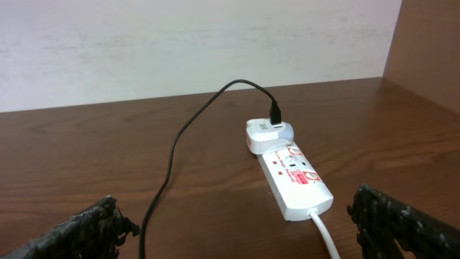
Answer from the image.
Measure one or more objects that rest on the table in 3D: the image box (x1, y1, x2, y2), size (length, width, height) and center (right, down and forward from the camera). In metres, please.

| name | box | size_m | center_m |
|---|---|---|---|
| white power strip | [257, 142, 334, 221] | [0.109, 0.064, 0.028] | [0.084, 0.072, 0.320] |

